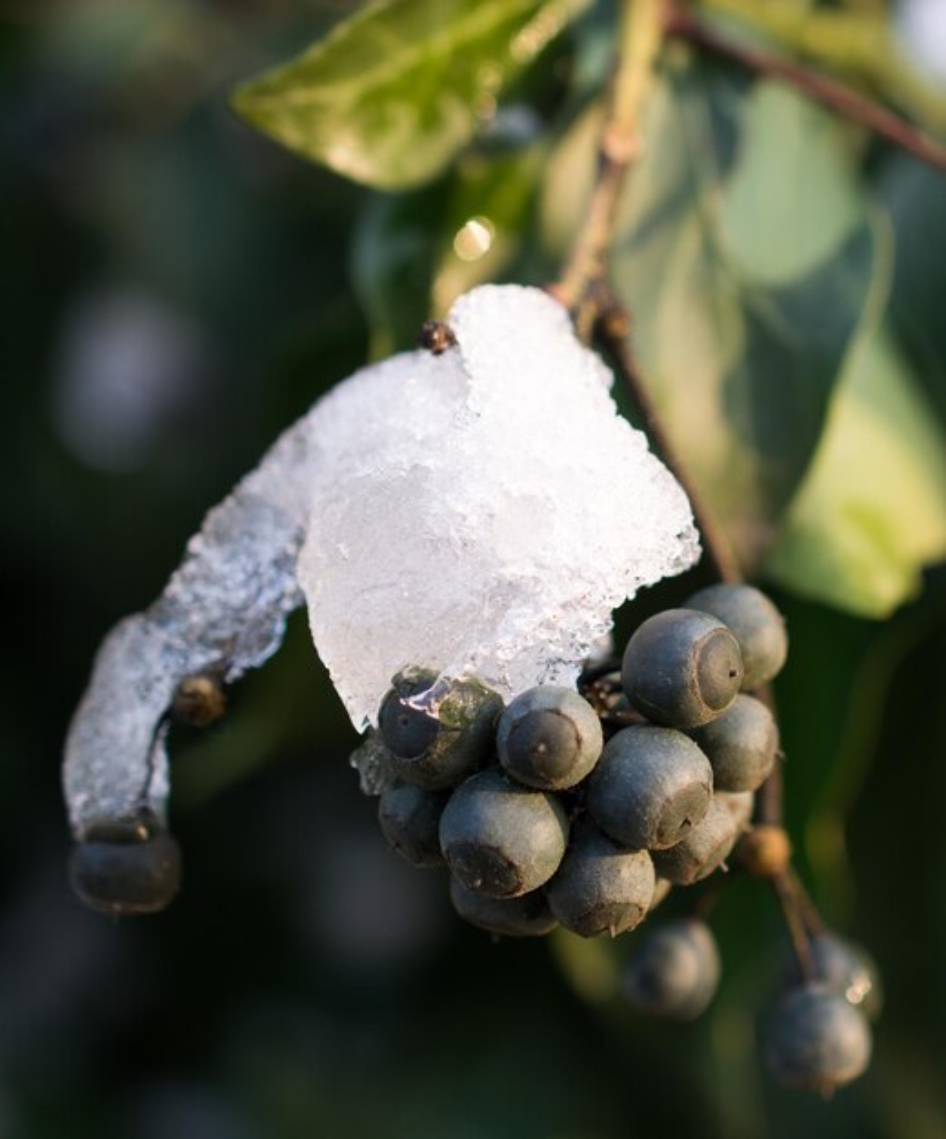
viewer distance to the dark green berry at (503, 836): 132 millimetres.
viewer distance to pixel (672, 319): 195 millimetres.
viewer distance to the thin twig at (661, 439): 154 millimetres.
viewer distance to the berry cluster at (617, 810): 134 millimetres.
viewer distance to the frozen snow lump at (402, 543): 142 millimetres.
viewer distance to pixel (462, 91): 196 millimetres.
